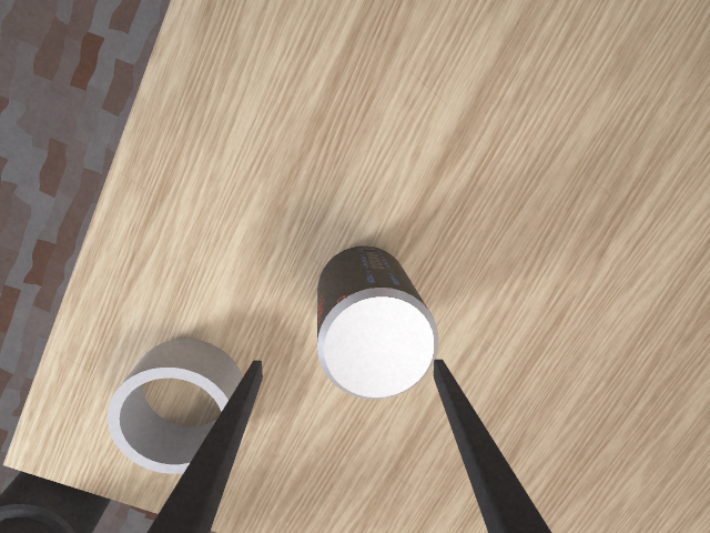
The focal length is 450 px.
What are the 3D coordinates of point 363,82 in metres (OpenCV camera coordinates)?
(0.006, -0.134, 0.330)

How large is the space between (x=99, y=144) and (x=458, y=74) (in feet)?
3.297

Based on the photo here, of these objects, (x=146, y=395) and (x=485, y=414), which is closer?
(x=146, y=395)

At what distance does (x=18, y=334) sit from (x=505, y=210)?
4.282 ft

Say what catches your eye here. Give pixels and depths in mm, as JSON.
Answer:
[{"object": "can", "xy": [373, 325], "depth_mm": 265}]

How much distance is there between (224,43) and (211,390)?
0.249 meters

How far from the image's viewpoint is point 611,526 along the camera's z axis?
1.545 feet

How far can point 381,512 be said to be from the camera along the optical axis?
442 mm

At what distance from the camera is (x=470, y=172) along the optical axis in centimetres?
35.4

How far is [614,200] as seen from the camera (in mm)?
370

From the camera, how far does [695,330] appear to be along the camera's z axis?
411 millimetres

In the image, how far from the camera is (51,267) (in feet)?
3.721

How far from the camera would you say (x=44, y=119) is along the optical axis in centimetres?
103.8

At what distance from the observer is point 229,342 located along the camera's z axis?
1.244ft

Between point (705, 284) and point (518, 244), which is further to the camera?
point (705, 284)

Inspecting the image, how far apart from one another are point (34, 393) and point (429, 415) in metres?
0.340

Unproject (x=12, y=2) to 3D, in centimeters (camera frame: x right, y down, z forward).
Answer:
(-73.2, -56.4, 96.8)

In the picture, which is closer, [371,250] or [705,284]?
[371,250]
